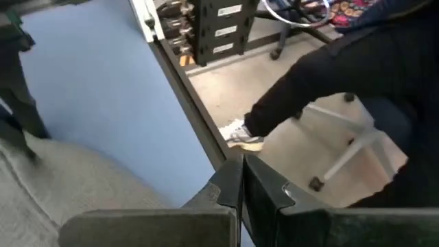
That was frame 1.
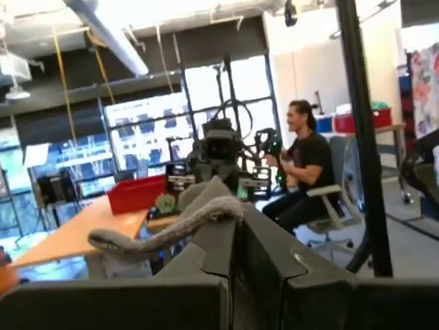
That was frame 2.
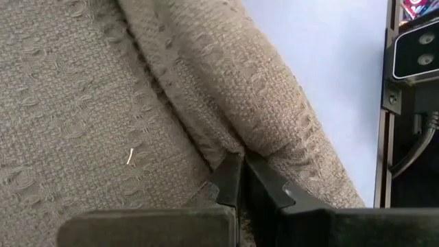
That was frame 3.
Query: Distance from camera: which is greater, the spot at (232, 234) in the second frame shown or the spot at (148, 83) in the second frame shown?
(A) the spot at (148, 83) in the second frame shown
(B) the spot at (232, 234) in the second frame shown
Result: (A) the spot at (148, 83) in the second frame shown
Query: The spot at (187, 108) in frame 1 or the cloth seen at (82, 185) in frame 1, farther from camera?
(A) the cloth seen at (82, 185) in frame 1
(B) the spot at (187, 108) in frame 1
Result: (B) the spot at (187, 108) in frame 1
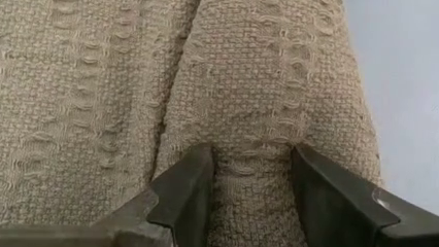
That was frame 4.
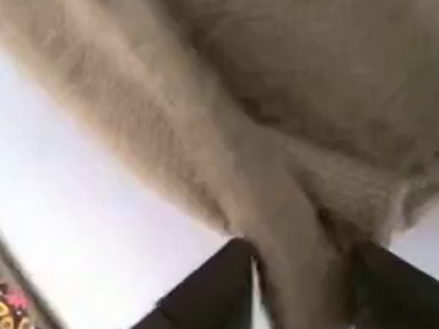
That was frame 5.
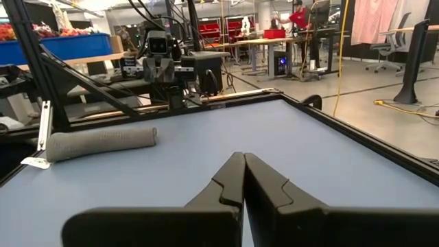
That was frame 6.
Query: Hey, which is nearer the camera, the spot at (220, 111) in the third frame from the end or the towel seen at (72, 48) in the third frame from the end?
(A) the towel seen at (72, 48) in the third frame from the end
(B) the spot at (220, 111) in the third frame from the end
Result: (B) the spot at (220, 111) in the third frame from the end
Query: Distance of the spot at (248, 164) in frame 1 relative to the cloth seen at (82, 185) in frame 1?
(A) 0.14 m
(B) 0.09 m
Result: (A) 0.14 m
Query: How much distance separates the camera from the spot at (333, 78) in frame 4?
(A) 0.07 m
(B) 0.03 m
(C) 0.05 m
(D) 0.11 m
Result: (D) 0.11 m
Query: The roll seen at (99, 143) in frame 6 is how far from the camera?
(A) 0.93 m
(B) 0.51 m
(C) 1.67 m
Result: (B) 0.51 m
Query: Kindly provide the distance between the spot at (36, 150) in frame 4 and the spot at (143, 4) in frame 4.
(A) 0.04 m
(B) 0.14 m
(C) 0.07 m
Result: (C) 0.07 m
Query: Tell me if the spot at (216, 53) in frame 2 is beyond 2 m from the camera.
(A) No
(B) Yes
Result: (B) Yes
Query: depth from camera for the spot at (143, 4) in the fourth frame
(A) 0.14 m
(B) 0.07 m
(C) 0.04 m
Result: (A) 0.14 m
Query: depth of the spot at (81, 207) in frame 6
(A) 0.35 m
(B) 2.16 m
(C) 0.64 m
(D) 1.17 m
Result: (A) 0.35 m
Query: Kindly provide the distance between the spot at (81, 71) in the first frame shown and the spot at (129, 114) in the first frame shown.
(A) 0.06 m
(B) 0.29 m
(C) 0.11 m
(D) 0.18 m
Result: (A) 0.06 m
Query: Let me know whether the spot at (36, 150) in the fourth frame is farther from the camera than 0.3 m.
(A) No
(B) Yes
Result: (A) No
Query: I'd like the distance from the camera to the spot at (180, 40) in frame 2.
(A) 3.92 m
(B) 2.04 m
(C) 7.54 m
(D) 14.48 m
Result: (A) 3.92 m
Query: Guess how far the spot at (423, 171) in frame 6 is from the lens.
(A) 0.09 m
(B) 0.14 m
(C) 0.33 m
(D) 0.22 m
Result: (C) 0.33 m
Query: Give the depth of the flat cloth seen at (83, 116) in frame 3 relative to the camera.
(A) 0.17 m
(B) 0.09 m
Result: (B) 0.09 m
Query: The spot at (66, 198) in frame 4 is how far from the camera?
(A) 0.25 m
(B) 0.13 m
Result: (B) 0.13 m
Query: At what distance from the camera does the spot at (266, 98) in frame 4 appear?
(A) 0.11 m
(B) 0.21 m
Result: (A) 0.11 m
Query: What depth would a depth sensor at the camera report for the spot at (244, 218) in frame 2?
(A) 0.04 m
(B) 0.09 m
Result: (B) 0.09 m
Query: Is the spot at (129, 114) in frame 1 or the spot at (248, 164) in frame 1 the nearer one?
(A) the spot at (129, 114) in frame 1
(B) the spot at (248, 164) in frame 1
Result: (B) the spot at (248, 164) in frame 1
